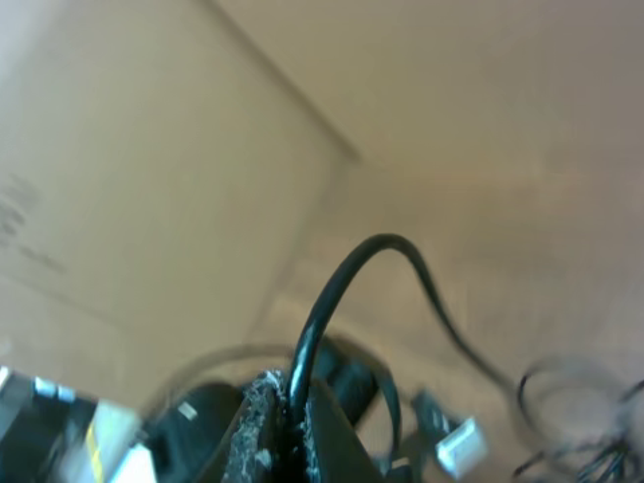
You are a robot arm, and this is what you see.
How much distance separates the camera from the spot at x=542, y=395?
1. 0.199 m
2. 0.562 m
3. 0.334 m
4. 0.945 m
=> 2
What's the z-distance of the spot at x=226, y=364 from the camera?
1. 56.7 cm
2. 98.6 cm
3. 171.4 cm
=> 2
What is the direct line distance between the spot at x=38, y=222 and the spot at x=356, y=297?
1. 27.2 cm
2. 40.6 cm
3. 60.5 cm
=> 3
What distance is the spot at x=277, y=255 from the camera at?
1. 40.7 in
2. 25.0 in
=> 1
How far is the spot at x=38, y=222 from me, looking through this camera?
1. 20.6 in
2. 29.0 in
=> 2
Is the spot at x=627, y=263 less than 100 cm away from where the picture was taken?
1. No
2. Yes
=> 2
